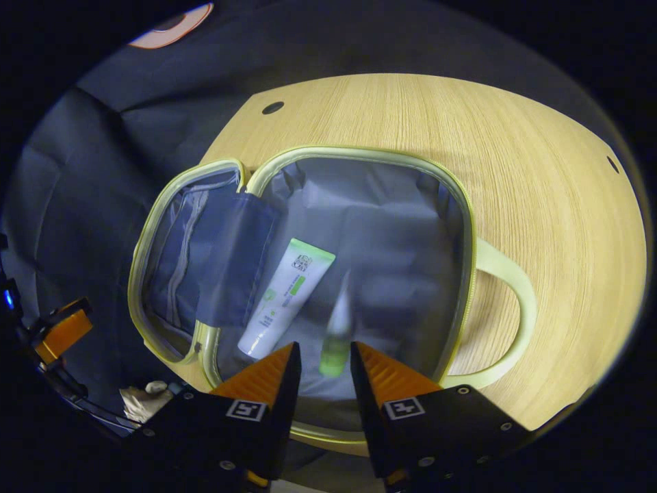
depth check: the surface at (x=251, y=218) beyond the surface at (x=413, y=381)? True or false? True.
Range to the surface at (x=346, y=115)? Estimated at 33.2cm.
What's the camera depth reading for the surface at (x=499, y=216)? I'd estimate 21.2cm.
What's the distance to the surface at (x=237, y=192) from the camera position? The surface at (x=237, y=192) sits about 24.2cm away.
